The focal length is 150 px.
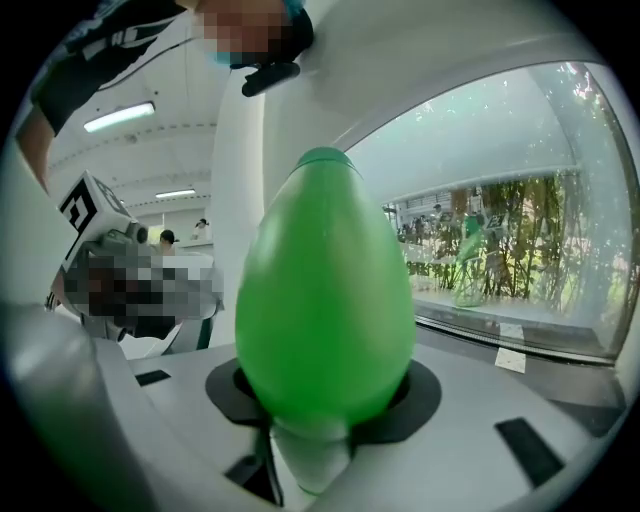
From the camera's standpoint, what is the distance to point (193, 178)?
371.1 centimetres

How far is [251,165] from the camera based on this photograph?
529 mm

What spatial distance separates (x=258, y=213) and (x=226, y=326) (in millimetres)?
418

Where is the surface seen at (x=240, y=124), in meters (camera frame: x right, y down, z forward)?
(-0.348, -0.573, 0.486)

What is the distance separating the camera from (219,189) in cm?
49.0

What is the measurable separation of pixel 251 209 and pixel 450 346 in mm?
674

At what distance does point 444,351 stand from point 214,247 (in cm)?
69.1

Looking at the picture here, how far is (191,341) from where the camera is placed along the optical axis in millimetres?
283

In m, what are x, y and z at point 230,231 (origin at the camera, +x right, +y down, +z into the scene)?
(-0.342, -0.093, 0.520)

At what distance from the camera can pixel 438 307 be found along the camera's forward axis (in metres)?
0.26

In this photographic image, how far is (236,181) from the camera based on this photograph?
20.16 inches

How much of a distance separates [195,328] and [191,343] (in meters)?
0.08

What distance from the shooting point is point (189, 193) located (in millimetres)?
4150

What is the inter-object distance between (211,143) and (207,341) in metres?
4.01

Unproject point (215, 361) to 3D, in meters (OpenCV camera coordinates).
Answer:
(-0.213, 0.214, 0.232)

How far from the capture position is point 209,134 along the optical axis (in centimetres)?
201.4

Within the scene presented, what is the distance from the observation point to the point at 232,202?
0.52 metres
